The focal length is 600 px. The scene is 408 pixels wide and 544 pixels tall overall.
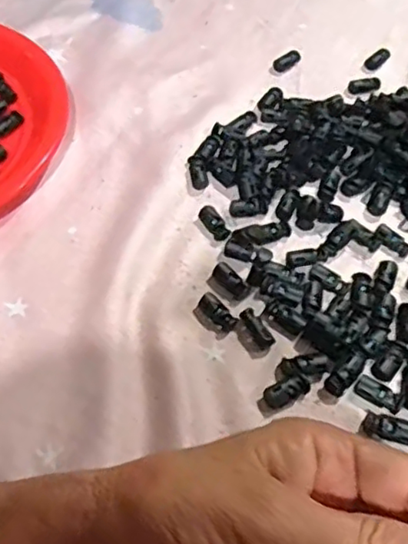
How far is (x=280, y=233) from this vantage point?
437 mm

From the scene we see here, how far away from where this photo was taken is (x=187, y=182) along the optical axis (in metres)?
0.46

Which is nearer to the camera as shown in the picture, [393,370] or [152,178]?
[393,370]

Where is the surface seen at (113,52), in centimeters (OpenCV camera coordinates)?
(-8.4, -20.1, 53.4)

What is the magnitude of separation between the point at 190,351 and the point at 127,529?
0.17 metres

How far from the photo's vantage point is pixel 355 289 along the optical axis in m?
0.42

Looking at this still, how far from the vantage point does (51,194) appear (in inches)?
16.93

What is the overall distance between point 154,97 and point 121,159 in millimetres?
77

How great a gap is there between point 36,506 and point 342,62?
480 millimetres

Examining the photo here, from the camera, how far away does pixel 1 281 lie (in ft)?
1.26

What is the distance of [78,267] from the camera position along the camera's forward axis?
399 millimetres

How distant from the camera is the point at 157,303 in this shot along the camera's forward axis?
1.292 ft

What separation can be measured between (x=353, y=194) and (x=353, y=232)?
0.04 metres

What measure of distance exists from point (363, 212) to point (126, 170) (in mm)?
182

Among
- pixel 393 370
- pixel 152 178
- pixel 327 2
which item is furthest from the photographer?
pixel 327 2

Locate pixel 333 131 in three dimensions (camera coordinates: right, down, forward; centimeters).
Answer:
(10.0, -11.2, 49.1)

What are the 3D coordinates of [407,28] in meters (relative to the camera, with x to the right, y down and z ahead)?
(0.194, -0.239, 0.611)

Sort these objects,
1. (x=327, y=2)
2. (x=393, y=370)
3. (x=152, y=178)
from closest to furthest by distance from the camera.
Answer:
1. (x=393, y=370)
2. (x=152, y=178)
3. (x=327, y=2)

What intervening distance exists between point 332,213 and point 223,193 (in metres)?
0.08

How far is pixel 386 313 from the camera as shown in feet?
1.36

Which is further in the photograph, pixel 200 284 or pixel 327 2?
pixel 327 2

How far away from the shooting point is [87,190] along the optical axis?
44.2cm
